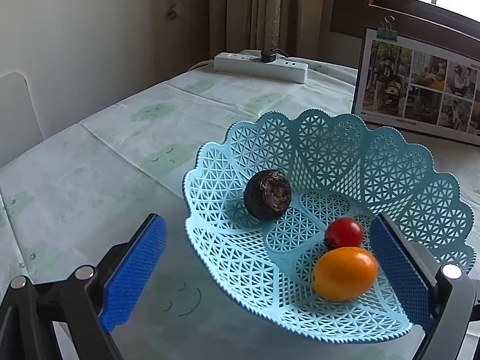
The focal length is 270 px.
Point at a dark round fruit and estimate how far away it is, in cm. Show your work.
Location: (267, 194)
Opposite edges: (267, 169), (267, 221)
Size in pixels = 221 - 169 = 52 px
Actual size ≈ 4.1 cm
Distance = focal length × actual size / size in pixels = 270 × 4.1 / 52 = 21.3 cm
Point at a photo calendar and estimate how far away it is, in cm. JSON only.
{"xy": [432, 93], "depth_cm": 35.5}
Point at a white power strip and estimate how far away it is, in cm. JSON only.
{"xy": [261, 66], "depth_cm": 50.1}
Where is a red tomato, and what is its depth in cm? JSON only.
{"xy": [344, 233], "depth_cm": 17.8}
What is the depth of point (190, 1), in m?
0.742
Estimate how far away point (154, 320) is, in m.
0.135
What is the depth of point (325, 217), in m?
0.220
